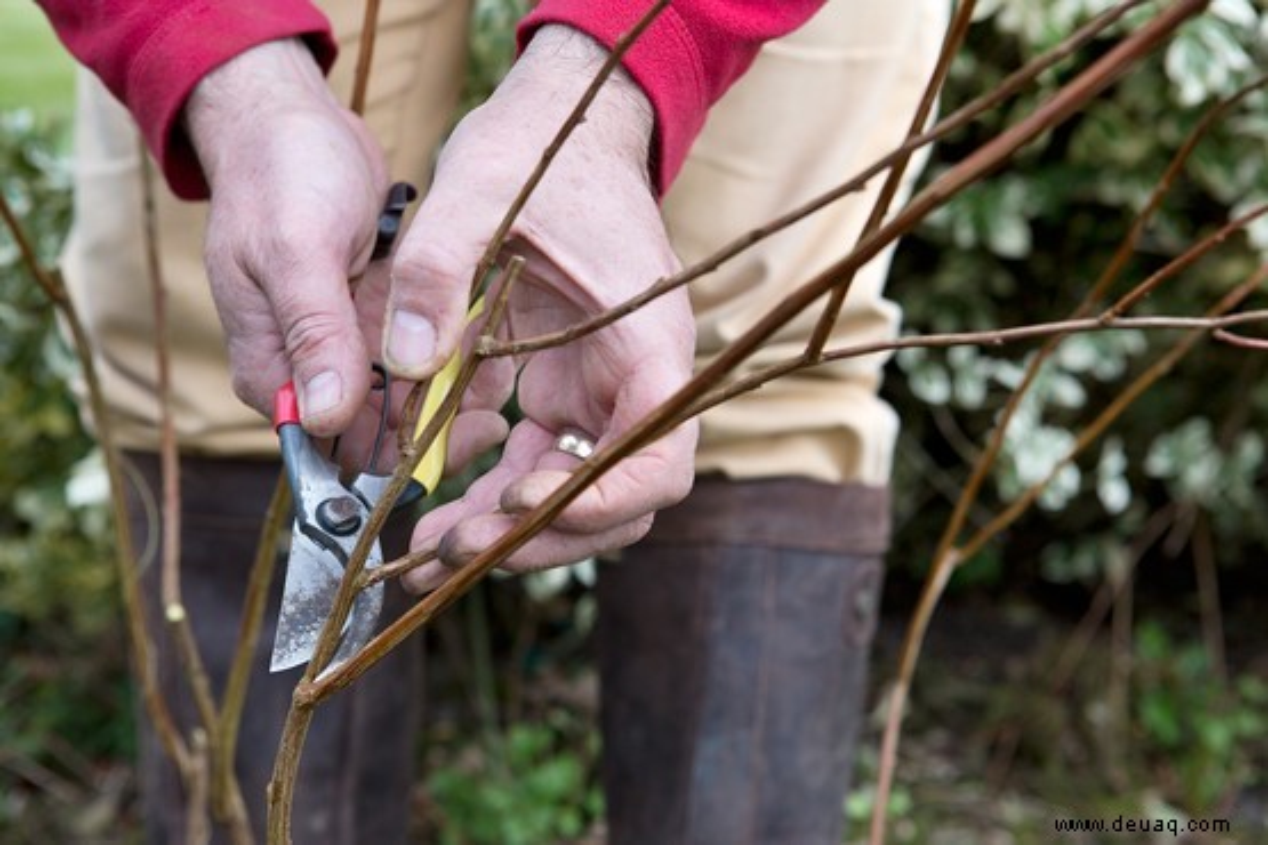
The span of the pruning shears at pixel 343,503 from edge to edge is 5.0 cm.
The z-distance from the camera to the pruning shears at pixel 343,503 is 100.0 cm.
